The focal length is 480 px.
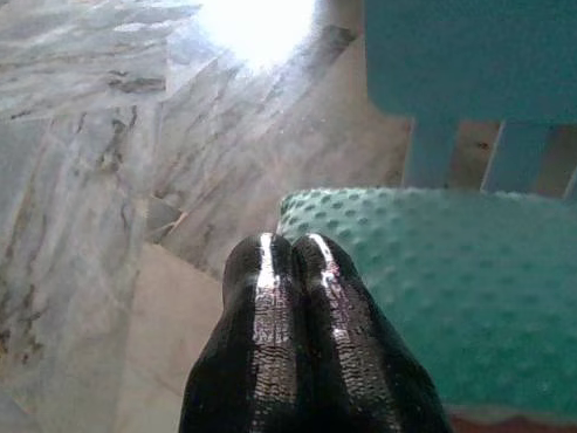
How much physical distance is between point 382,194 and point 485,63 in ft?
0.516

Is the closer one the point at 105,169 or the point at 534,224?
the point at 534,224

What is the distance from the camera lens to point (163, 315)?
0.915 meters

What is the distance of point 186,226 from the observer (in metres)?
1.038

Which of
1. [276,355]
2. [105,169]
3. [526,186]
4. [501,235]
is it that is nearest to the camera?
[276,355]

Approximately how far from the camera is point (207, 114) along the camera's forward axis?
1256 mm

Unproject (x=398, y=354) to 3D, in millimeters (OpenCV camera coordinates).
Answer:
(15, 19, 64)

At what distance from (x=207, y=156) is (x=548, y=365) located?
0.931 metres

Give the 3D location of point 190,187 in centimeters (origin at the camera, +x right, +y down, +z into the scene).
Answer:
(-23.2, -6.7, 110.6)

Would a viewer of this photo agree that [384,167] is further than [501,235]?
Yes

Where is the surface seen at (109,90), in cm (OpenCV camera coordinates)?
(-51.8, -36.3, 134.4)

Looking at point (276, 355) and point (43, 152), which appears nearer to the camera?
point (276, 355)

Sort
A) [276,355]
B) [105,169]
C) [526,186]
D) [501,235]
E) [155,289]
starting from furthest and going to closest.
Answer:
[105,169] > [155,289] > [526,186] > [501,235] > [276,355]

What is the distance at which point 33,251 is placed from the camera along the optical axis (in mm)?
1021

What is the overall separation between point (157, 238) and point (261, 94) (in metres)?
0.510

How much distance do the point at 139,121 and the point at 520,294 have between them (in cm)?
109.8

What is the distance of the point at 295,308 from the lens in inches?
2.73

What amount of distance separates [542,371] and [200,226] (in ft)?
2.566

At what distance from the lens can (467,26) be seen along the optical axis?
17.61 inches

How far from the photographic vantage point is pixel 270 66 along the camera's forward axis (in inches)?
53.62

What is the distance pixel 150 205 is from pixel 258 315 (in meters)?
1.063

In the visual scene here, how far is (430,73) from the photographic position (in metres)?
0.482

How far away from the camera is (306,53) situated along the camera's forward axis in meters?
1.388
